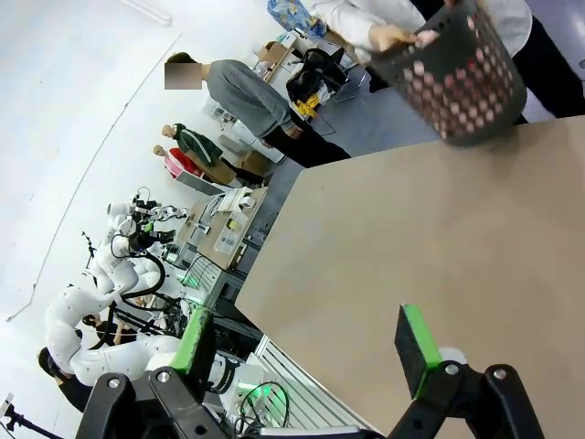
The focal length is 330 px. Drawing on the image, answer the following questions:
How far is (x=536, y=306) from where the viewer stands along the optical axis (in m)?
0.351

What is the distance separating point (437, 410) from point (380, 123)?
118.88 inches

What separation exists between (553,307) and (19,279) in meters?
4.701

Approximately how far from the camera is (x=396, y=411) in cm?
45.2

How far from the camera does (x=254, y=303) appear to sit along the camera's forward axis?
1.076 meters

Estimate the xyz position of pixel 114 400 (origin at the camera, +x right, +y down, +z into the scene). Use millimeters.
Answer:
(-55, 53, 81)

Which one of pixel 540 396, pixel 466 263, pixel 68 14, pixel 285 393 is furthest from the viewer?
pixel 68 14

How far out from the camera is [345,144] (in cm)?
324.1

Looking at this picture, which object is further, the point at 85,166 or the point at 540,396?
the point at 85,166

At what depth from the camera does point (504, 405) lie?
0.238 ft

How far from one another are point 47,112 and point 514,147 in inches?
176.48

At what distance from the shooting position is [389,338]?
1.806 ft

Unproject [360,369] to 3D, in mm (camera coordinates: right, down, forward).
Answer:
(125, 267, 566)

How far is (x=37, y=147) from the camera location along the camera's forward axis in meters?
3.096

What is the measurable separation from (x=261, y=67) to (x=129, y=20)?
194.3 centimetres

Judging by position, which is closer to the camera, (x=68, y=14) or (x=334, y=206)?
(x=334, y=206)

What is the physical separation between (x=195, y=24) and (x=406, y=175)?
4.264 m

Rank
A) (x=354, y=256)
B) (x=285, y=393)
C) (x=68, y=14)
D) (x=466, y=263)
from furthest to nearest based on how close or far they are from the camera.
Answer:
(x=68, y=14) → (x=285, y=393) → (x=354, y=256) → (x=466, y=263)

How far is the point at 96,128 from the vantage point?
11.194 feet

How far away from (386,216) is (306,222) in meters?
0.356

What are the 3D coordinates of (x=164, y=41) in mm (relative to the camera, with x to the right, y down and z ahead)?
(-1671, -2391, 3616)

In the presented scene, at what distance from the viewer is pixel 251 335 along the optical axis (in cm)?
221.9

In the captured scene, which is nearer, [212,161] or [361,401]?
[361,401]
